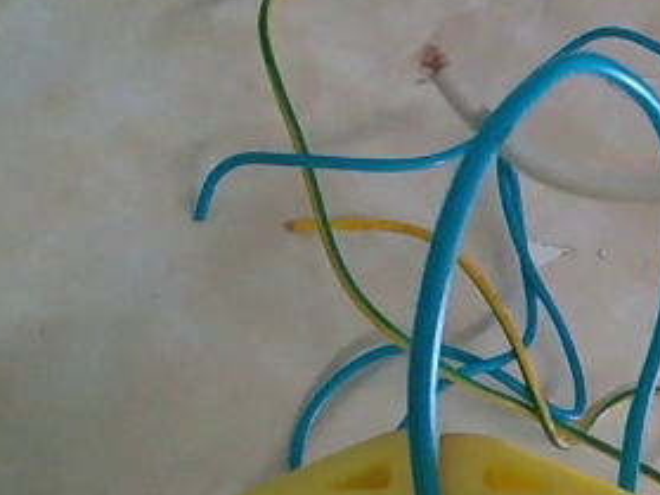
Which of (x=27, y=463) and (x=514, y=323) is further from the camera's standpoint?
(x=514, y=323)

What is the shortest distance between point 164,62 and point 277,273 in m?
0.040

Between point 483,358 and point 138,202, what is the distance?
0.063m

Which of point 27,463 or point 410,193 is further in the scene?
point 410,193

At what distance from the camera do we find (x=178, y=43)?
6.24 inches

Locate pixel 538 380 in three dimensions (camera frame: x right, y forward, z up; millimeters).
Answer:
(37, 166, -23)

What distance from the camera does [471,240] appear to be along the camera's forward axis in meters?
0.170

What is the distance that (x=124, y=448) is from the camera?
135mm

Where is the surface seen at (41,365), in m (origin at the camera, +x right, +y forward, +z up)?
(-0.039, 0.134, -0.016)

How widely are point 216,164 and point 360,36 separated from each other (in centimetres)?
4.1

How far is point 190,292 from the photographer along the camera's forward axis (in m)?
0.146

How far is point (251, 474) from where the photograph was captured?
5.56 inches

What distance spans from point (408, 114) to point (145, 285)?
5.9 cm

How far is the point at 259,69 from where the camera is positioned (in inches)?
6.43

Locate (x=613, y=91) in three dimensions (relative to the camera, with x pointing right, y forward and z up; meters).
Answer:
(0.062, 0.198, 0.034)

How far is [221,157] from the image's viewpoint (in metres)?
0.155

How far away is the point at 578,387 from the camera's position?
0.168 m

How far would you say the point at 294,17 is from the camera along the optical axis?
16.9 centimetres

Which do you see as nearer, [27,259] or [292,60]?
[27,259]

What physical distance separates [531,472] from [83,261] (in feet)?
0.265

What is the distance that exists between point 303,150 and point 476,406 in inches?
2.06
